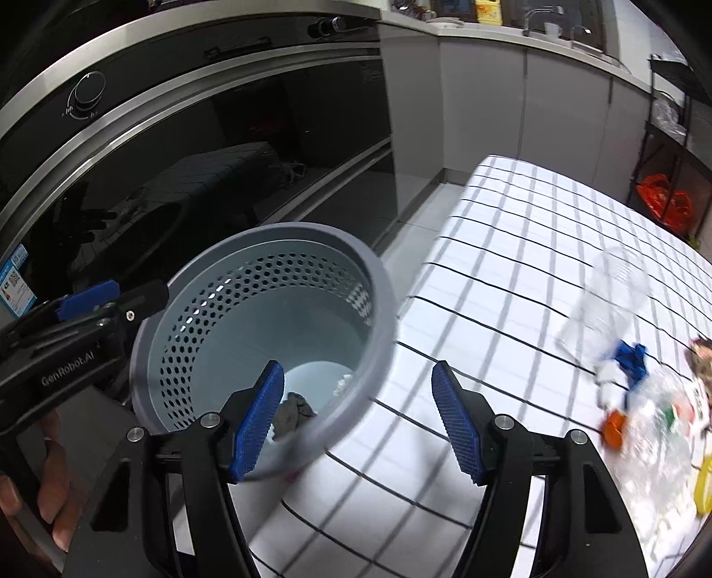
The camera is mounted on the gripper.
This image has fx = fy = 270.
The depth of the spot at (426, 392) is 17.5 cm.
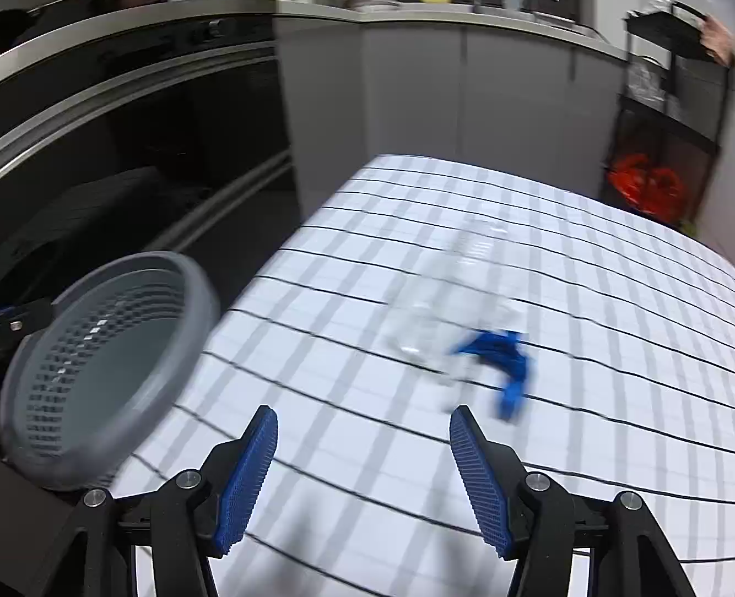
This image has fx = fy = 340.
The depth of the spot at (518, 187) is 43.2 cm.
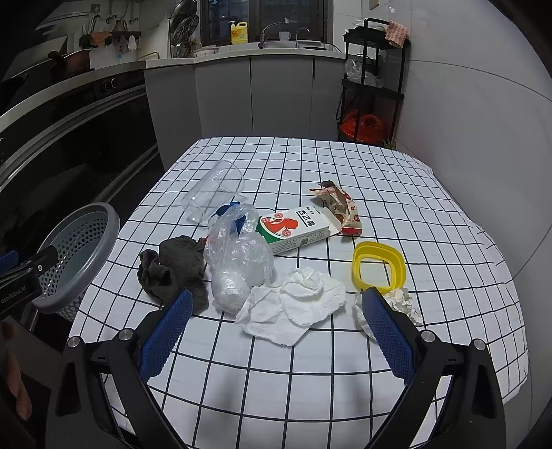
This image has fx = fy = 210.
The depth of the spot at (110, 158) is 52.3 cm.
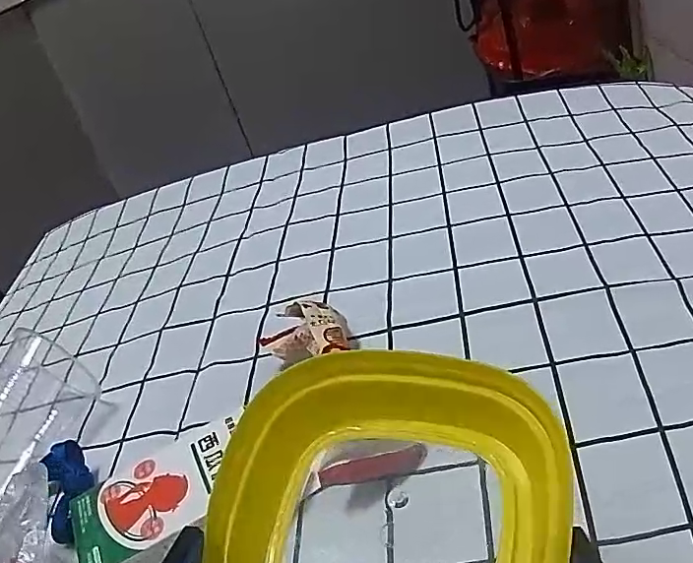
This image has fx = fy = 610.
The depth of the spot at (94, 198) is 129.3 cm.
